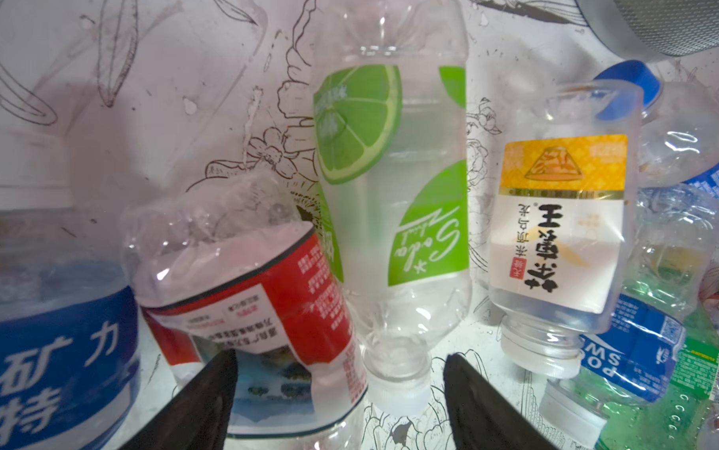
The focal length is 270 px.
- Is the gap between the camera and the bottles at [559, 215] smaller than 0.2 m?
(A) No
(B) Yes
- B
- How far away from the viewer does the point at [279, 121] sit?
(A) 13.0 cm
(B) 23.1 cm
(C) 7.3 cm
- A
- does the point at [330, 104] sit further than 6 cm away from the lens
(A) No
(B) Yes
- B
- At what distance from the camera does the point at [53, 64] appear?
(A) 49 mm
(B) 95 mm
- B
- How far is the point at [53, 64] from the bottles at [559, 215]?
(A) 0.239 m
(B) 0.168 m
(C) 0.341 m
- A
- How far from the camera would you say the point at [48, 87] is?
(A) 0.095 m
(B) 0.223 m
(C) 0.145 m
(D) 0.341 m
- A
